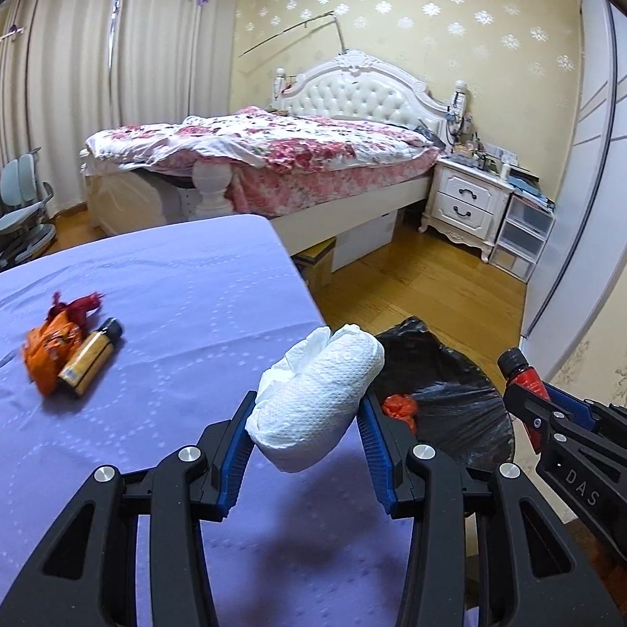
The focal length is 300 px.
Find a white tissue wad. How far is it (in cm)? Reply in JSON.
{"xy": [308, 397], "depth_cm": 9.8}
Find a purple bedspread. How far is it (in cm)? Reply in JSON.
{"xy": [209, 299], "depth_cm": 25.3}
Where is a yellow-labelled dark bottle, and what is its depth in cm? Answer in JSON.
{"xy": [96, 349], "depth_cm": 17.9}
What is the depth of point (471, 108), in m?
1.48
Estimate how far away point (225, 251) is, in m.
0.32
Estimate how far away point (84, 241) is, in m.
1.60
